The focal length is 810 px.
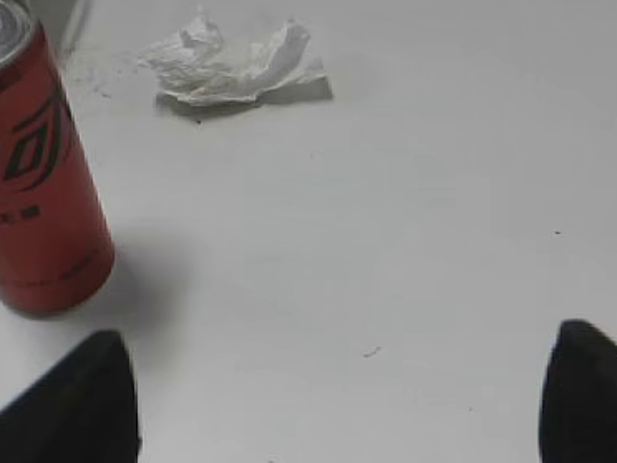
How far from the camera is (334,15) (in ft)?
1.65

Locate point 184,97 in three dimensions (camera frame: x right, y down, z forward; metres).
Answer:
(-0.065, -0.071, 0.436)

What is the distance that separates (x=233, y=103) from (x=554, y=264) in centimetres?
19.5

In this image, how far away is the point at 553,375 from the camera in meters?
0.12

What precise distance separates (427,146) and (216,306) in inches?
5.76

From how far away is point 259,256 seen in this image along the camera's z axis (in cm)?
39.5

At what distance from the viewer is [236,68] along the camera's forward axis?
0.44m

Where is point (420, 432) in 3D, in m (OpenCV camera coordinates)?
(0.047, 0.084, 0.340)

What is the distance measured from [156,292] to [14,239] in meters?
0.08

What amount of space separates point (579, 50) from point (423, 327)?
0.22 m

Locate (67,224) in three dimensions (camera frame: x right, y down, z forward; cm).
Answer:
(-9.7, -0.3, 33.5)

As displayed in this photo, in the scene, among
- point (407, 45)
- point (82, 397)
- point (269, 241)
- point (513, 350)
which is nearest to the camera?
point (82, 397)

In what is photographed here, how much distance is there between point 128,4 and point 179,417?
277 millimetres

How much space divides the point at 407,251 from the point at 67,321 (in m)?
0.16

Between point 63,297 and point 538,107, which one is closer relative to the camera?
point 63,297

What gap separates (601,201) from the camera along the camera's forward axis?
41.5 centimetres

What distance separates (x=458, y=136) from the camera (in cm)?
44.3

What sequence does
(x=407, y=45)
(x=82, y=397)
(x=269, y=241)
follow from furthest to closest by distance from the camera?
(x=407, y=45)
(x=269, y=241)
(x=82, y=397)

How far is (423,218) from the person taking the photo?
16.08 inches

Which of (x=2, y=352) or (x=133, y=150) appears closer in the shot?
(x=2, y=352)

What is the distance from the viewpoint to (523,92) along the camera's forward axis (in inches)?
18.26

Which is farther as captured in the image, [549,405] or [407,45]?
[407,45]

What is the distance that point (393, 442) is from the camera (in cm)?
33.8
